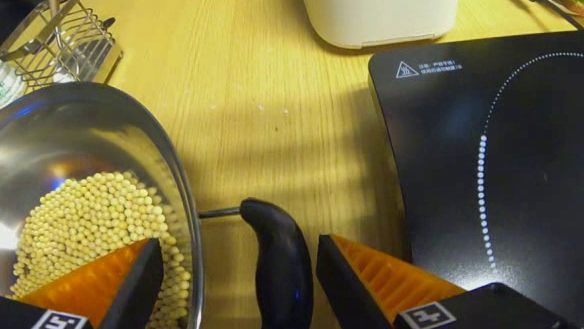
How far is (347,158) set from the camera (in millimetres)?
209

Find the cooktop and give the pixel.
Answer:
(542, 168)

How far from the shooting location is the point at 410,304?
0.093 meters

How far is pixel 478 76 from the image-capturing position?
162 mm

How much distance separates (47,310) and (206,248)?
0.428 feet

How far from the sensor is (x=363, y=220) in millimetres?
190

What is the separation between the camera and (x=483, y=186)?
136mm

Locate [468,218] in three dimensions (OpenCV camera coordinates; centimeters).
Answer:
(8.2, 3.2, 13.1)

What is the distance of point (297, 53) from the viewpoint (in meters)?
0.258

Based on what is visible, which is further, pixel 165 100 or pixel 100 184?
pixel 165 100

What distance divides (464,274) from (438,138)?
0.253 ft

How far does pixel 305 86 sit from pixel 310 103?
1.9 centimetres

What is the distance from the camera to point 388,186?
196 mm

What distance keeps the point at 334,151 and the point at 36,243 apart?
0.810 feet

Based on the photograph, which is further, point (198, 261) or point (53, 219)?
point (53, 219)

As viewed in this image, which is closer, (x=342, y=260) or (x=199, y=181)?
(x=342, y=260)

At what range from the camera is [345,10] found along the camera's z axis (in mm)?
203

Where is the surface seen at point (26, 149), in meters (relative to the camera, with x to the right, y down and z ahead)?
(-0.211, -0.002, 0.196)

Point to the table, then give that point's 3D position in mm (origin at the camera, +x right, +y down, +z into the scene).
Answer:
(242, 78), at (-40, -80, 255)
